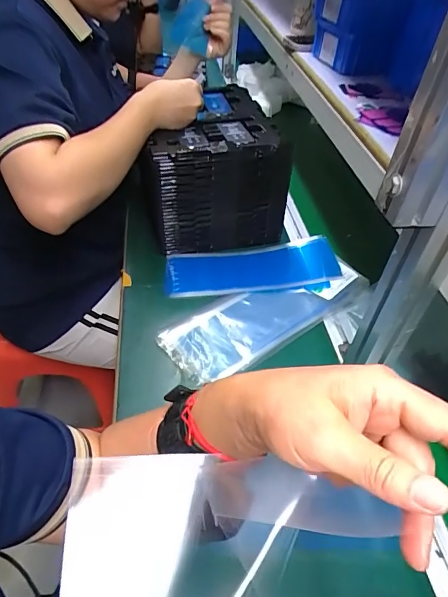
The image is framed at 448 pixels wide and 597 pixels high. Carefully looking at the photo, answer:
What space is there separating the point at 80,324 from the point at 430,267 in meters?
0.598

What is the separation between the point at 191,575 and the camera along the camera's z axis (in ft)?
1.196

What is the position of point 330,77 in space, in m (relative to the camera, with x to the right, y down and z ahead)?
(0.190, -0.393, 0.717)

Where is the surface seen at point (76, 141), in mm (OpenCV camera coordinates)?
(-185, -196, 504)

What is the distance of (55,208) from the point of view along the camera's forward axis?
18.70 inches

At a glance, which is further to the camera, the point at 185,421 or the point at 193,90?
the point at 193,90

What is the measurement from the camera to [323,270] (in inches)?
25.37

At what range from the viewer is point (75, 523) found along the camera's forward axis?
22.7cm

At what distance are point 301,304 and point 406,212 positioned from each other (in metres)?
0.288

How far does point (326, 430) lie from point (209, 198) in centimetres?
48.9

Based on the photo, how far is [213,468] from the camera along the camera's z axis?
248 mm

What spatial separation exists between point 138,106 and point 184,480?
0.529 metres

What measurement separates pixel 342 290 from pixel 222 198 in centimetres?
23.6

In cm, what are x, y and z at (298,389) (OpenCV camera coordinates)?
(3.9, 4.8, 21.3)

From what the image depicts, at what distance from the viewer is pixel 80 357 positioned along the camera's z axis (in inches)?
30.42

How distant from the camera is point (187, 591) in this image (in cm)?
35.7

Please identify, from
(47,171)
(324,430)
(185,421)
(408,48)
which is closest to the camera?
(324,430)

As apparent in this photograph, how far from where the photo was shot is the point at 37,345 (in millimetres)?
796

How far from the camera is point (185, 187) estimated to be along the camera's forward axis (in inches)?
23.30

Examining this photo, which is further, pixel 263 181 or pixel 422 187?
pixel 263 181

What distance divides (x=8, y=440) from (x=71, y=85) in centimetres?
47.3

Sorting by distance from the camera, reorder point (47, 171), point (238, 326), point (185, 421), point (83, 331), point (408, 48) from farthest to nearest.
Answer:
point (83, 331)
point (408, 48)
point (238, 326)
point (47, 171)
point (185, 421)

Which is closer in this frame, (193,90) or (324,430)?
(324,430)
